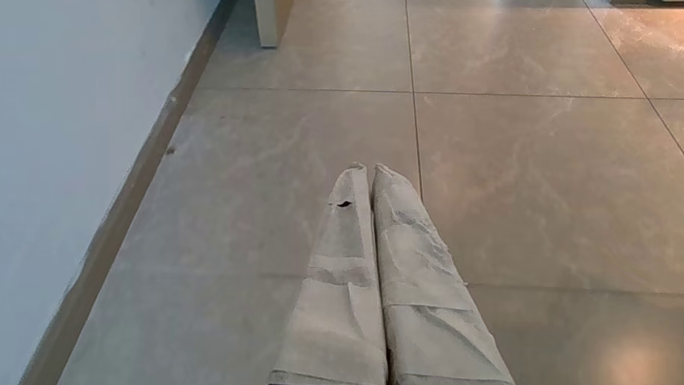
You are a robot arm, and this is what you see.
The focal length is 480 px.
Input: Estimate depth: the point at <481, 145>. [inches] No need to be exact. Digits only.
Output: 46
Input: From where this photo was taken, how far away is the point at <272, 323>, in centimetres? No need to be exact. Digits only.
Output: 82
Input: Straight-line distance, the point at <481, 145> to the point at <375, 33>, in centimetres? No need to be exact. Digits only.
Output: 59
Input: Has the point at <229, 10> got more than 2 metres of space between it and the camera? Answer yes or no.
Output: no
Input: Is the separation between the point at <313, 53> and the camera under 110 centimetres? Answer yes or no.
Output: no
